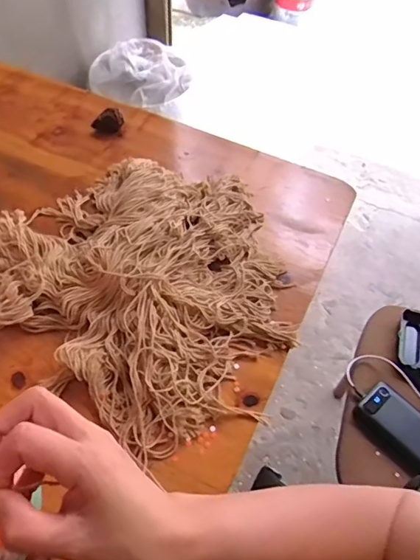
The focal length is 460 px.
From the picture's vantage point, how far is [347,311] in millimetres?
1305

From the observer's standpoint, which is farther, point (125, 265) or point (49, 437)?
point (125, 265)

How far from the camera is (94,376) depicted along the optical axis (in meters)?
0.430

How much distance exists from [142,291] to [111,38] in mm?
1202

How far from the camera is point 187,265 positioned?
49.4 centimetres

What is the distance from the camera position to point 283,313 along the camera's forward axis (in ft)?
1.648

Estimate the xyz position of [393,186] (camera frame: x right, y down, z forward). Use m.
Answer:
(0.624, -0.319, 1.567)

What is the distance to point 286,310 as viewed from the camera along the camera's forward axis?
0.504 metres

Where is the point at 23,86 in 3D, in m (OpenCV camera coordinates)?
(-0.290, -0.301, 0.694)

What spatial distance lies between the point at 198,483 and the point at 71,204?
1.162ft

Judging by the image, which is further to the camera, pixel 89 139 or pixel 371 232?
pixel 371 232

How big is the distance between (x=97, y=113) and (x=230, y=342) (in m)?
0.399

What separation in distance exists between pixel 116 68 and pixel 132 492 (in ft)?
3.829

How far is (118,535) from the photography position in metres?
0.255

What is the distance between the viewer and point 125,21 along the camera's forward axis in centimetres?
139.6

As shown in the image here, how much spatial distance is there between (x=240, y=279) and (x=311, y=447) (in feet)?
2.479

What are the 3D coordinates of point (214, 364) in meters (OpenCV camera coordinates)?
(0.004, 0.082, 0.451)

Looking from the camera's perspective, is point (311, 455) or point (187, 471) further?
point (311, 455)

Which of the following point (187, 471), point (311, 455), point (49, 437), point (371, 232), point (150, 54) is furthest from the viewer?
point (371, 232)

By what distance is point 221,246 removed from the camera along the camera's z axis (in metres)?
0.510

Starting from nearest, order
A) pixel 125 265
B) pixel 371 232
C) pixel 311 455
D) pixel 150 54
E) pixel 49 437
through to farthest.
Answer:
1. pixel 49 437
2. pixel 125 265
3. pixel 311 455
4. pixel 150 54
5. pixel 371 232

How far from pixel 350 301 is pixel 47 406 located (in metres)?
1.160

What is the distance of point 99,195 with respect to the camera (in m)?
0.567
